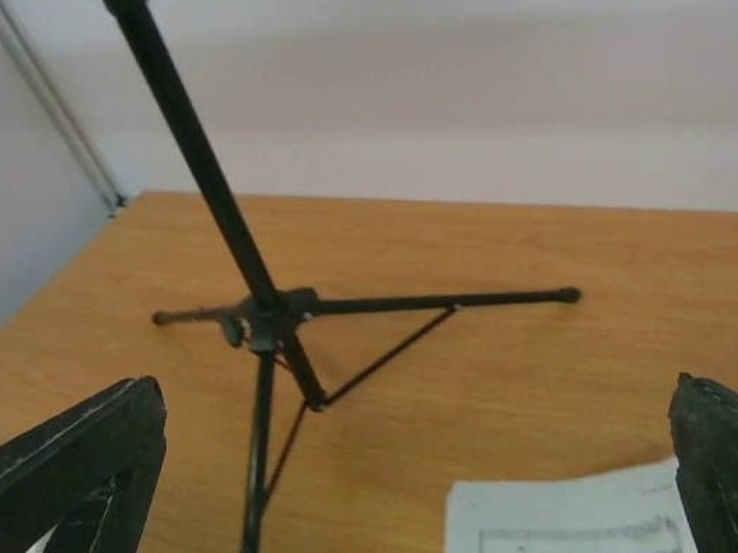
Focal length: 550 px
> Moving the stand seen at (265, 322) horizontally to reach the sheet music seen at (626, 510): right or left?
Right.
> Down or up in the picture: which way must the stand seen at (265, 322) go to end up at the sheet music seen at (626, 510)?
Down.
